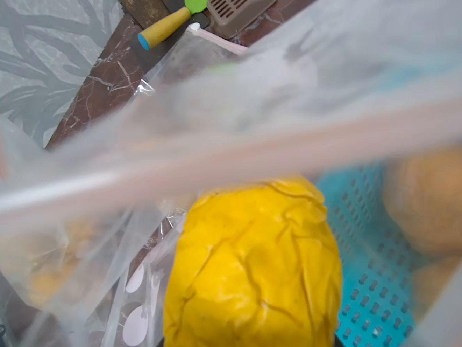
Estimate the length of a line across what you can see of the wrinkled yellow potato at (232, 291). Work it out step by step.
Actual size ≈ 5.3 cm
Edge pixels: (166, 291), (341, 291)
Apparent size = 341 - 166 = 175 px
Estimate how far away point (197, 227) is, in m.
0.075
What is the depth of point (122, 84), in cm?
45.7
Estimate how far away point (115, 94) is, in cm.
45.7
